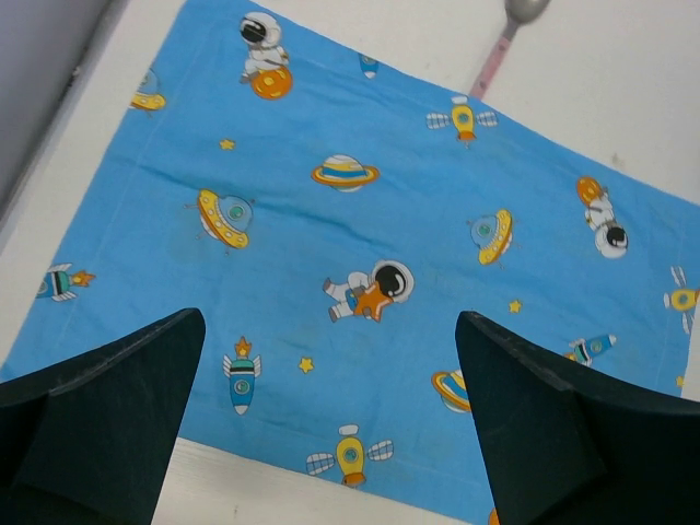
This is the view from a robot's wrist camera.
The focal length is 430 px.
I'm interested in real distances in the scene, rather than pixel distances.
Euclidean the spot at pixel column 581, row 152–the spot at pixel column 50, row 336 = 19.4 inches
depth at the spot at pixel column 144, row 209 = 13.2 inches
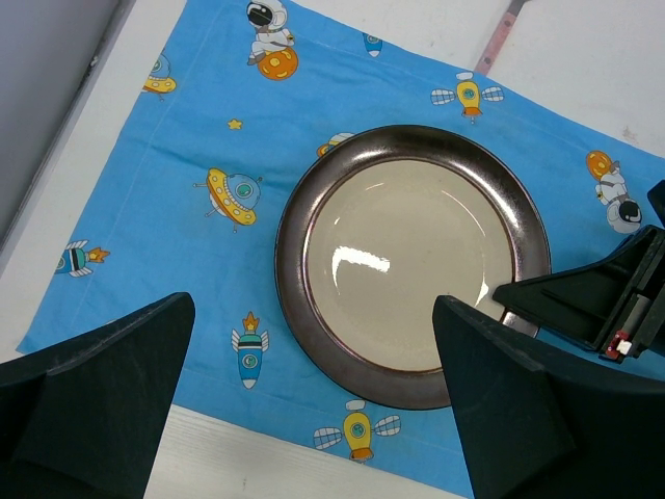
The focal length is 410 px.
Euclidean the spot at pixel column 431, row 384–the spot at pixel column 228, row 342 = 6.3 inches
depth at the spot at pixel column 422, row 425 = 12.9 inches
